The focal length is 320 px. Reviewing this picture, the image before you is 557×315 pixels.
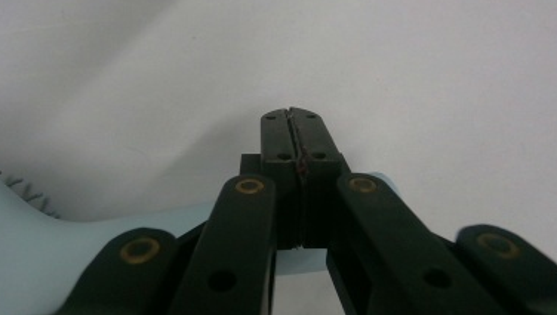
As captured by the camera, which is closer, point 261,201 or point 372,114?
point 261,201

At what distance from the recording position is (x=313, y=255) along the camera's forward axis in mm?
124

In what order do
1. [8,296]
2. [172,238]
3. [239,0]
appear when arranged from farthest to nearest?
[239,0] → [8,296] → [172,238]

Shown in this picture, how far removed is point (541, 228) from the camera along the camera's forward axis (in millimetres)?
140

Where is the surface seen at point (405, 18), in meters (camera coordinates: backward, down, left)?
(-0.132, -0.057, -0.052)

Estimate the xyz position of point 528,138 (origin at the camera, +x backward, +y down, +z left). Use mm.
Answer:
(-139, -8, -107)

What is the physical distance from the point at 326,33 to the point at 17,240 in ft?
0.42

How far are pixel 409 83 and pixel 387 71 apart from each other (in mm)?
11

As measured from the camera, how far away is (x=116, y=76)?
0.11 meters

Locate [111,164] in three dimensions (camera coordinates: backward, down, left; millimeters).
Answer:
(-114, 3, 60)

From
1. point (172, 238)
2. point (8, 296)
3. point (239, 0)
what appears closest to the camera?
point (172, 238)

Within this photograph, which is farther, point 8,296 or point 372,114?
point 372,114

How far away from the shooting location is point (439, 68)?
0.13 metres

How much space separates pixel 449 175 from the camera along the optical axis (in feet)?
0.44

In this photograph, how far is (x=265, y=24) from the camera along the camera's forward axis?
0.12 metres

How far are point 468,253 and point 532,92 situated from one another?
0.12m

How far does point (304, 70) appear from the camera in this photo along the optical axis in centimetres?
12.5

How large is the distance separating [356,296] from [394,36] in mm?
104

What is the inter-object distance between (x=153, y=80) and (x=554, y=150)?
16.9 centimetres

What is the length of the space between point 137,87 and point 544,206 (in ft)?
0.57

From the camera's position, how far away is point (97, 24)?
11.4 cm

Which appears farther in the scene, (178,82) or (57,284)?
(178,82)

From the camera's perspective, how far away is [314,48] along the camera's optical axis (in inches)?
4.95
